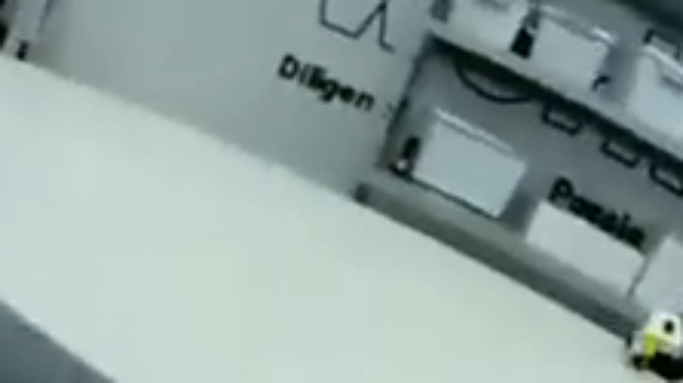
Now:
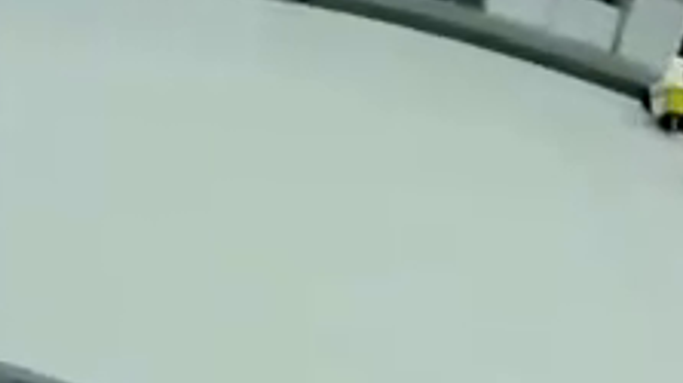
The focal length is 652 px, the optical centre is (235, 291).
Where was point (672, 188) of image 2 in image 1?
out of view
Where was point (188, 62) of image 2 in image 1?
[306, 250]
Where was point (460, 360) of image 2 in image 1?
out of view
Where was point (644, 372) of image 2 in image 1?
out of view
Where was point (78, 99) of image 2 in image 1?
[243, 260]
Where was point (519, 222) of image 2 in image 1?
out of view
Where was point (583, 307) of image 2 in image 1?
out of view
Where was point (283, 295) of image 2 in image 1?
out of view
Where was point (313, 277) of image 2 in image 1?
out of view
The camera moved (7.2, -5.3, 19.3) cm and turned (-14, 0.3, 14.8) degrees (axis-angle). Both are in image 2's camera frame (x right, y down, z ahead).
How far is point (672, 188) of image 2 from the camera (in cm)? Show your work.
Match in image 1: out of view, so can't triangulate
Depth ≈ 43.1 cm
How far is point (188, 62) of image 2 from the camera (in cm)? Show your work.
Match in image 1: (306, 250)
Lens distortion: too large to triangulate
Depth ≈ 47.0 cm
